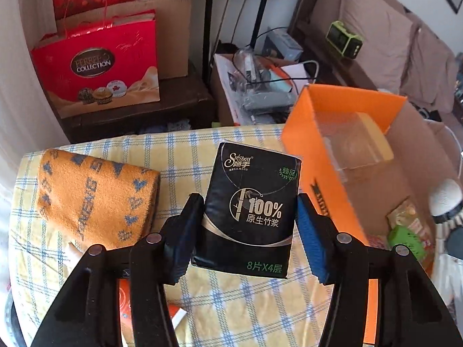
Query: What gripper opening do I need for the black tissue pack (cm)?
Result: 4.8 centimetres.
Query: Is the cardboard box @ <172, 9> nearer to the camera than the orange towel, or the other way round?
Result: The orange towel.
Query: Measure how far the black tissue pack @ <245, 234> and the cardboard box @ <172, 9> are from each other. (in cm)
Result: 53.5 centimetres.
